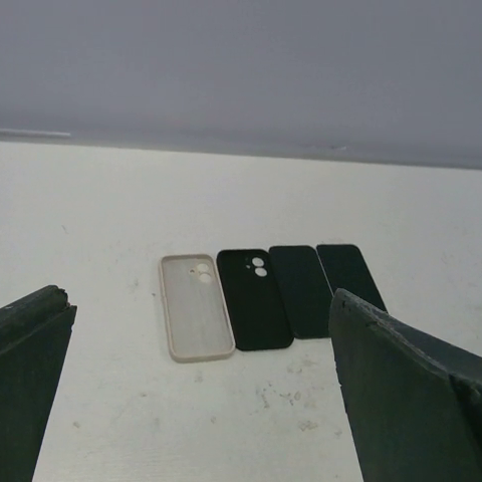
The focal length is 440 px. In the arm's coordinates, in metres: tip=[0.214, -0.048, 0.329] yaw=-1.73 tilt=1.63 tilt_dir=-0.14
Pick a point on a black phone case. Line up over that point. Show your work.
Black phone case: pixel (250, 290)
Spot straight below the gripper: below the image
Gap right in the image ≈ 0.108 m
Gap up in the image ≈ 0.255 m
Image right, in the arm's axes = (cos(yaw), sin(yaw)) = (cos(-1.73), sin(-1.73)) = (-0.159, -0.987)
Image up, in the arm's axes = (-sin(yaw), cos(yaw)) = (0.987, -0.159)
Move = gap right × image right + gap up × image up = 0.108 × (-0.159, -0.987) + 0.255 × (0.987, -0.159) = (0.235, -0.147) m
Goal = tip + move = (0.214, -0.048) + (0.235, -0.147) = (0.449, -0.195) m
Distance to move = √(0.235² + (-0.147)²) = 0.277 m
Lined up to begin with (within 0.02 m)? 0.277 ≥ 0.02, so no
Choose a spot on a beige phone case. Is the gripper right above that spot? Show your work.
Beige phone case: pixel (200, 338)
Spot straight below the gripper: below the image
Gap right in the image ≈ 0.045 m
Gap up in the image ≈ 0.179 m
Image right, in the arm's axes = (cos(yaw), sin(yaw)) = (cos(-1.73), sin(-1.73)) = (-0.159, -0.987)
Image up, in the arm's axes = (-sin(yaw), cos(yaw)) = (0.987, -0.159)
Move = gap right × image right + gap up × image up = 0.045 × (-0.159, -0.987) + 0.179 × (0.987, -0.159) = (0.170, -0.073) m
Goal = tip + move = (0.214, -0.048) + (0.170, -0.073) = (0.384, -0.121) m
Distance to move = √(0.170² + (-0.073)²) = 0.185 m
Lined up (within 0.02 m)? 0.185 ≥ 0.02, so no
